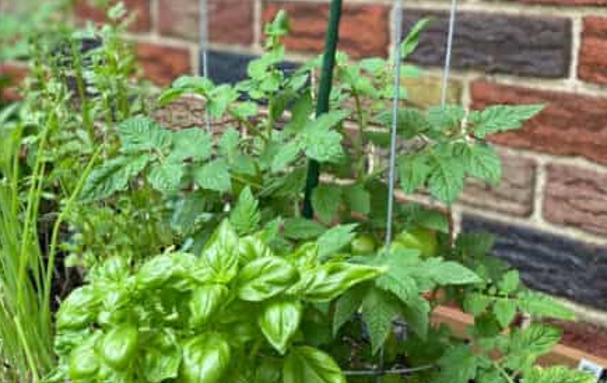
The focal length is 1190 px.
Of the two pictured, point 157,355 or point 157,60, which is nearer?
point 157,355

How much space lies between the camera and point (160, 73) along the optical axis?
2.04 meters

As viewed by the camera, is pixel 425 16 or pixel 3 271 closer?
pixel 3 271

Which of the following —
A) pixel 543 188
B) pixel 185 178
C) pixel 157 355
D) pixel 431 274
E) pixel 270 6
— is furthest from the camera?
pixel 270 6

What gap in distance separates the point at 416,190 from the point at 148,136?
24cm

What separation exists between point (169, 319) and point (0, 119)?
0.78 meters

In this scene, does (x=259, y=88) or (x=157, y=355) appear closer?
(x=157, y=355)

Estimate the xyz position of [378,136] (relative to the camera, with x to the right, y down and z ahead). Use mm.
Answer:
(69, -51, 1130)

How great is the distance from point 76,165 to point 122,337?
1.64ft

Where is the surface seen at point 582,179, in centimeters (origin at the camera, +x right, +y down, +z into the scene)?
(32, -1, 142)

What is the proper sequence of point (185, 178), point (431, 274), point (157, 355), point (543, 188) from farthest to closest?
point (543, 188), point (185, 178), point (431, 274), point (157, 355)

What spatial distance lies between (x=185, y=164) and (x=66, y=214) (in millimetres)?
157

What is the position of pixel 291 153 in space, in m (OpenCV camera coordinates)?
(-0.01, -0.03, 1.00)

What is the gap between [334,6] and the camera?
1.07 m

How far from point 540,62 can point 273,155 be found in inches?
19.3

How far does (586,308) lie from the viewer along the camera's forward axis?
4.73 feet

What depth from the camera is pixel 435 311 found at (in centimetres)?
141

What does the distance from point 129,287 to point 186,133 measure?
0.25 metres

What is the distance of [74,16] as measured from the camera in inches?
85.0

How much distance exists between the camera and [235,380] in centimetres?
80

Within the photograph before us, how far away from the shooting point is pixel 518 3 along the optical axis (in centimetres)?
146

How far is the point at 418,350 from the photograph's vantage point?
3.48 feet

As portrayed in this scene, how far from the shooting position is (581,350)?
1451mm
